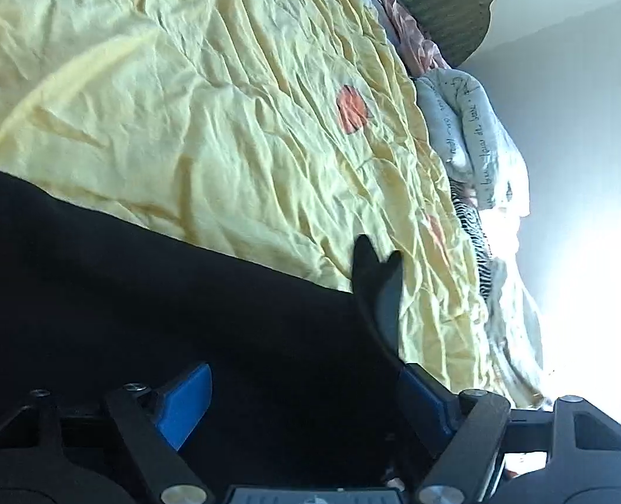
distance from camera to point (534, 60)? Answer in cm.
186.5 cm

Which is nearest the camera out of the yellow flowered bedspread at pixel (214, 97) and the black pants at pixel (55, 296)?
The black pants

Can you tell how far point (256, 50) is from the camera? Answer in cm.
31.9 cm

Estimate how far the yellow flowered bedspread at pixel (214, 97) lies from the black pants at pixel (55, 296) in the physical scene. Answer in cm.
16.2 cm

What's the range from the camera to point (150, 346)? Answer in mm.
161 mm

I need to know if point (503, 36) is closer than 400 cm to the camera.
Yes

